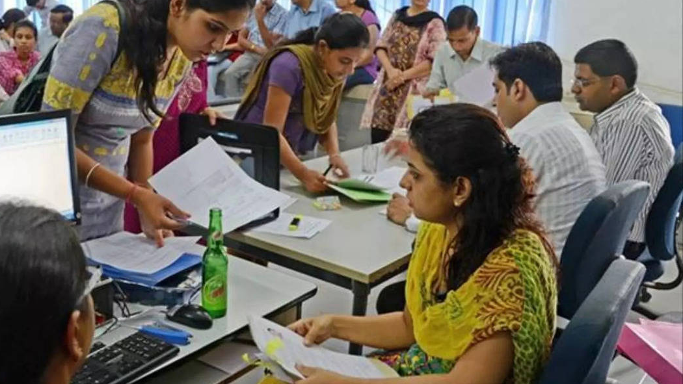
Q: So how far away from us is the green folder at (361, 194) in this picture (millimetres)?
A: 3353 mm
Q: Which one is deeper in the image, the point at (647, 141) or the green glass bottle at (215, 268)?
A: the point at (647, 141)
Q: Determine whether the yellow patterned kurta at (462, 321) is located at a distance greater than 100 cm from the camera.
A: yes
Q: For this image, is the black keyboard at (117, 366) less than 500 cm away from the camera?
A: yes
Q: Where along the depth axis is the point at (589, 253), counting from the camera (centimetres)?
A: 291.0 cm
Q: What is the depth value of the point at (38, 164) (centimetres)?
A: 236.6 cm
